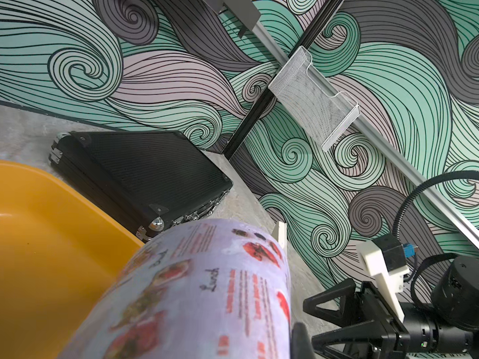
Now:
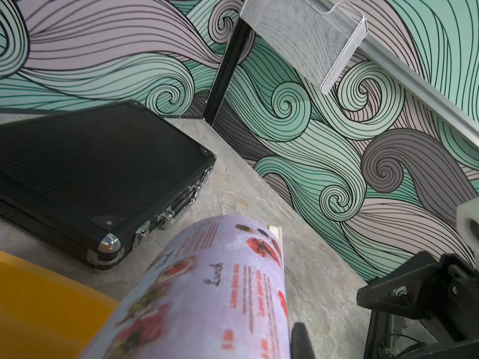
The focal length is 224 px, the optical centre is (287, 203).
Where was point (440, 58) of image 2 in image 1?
[411, 140]
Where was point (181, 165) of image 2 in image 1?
[207, 183]
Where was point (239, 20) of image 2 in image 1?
[266, 89]
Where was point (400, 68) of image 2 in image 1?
[382, 142]
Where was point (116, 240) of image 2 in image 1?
[162, 223]
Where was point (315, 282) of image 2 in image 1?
[300, 302]
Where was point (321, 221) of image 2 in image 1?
[310, 255]
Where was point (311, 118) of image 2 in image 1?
[312, 168]
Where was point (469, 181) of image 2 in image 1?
[433, 235]
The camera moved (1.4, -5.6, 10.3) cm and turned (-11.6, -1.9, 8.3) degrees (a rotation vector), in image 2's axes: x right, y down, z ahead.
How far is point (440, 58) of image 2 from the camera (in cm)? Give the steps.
Same point in image 1: (411, 140)
Lens distortion: small, but non-square pixels can throw off triangulation
Estimated depth ~ 47.5 cm
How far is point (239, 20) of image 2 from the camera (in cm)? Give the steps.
Same point in image 1: (266, 89)
Lens distortion: small, but non-square pixels can throw off triangulation
Estimated depth ~ 60.3 cm
